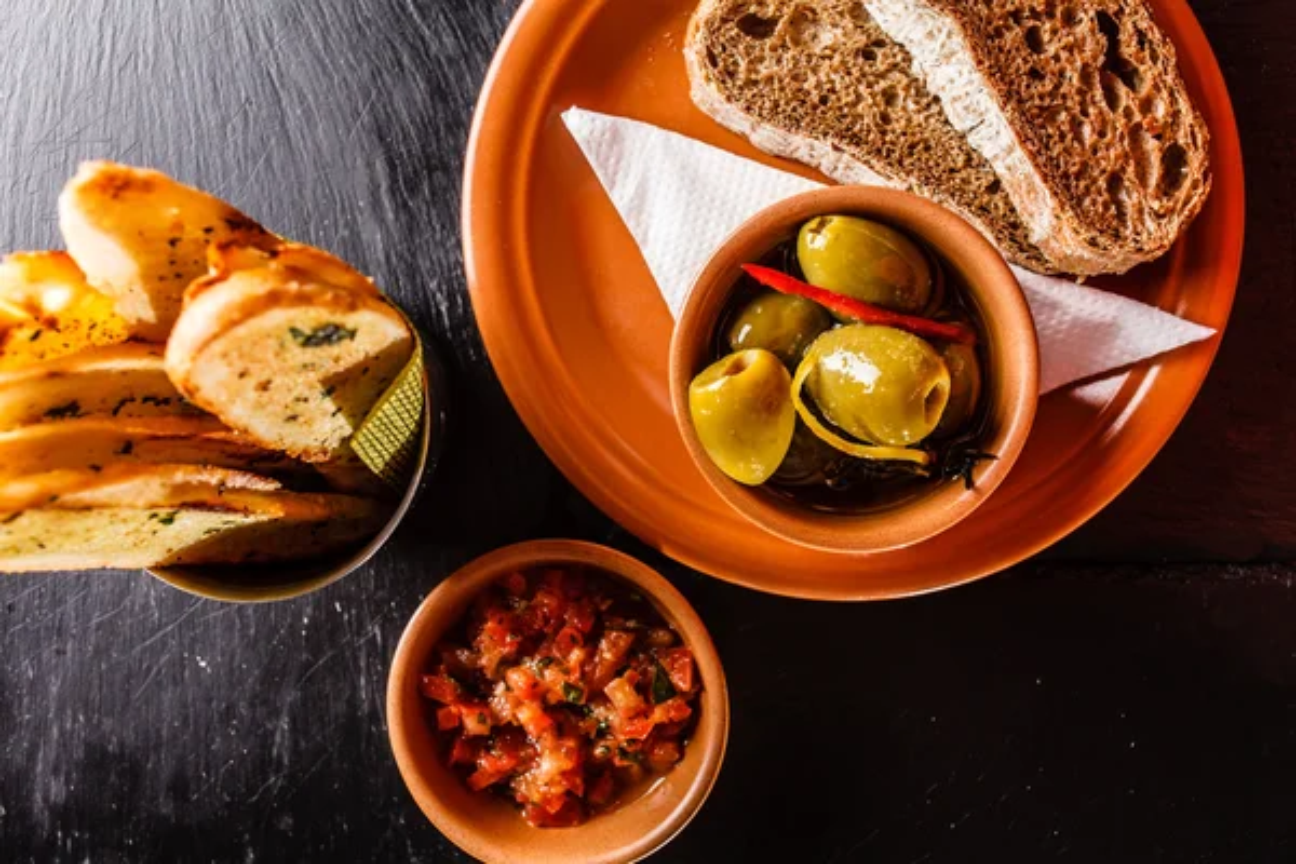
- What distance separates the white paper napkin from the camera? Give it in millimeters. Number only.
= 559
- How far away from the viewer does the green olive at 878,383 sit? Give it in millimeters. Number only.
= 493
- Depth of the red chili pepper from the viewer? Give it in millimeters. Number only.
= 510
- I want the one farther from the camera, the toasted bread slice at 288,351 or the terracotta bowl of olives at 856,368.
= terracotta bowl of olives
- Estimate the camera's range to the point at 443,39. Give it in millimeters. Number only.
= 604
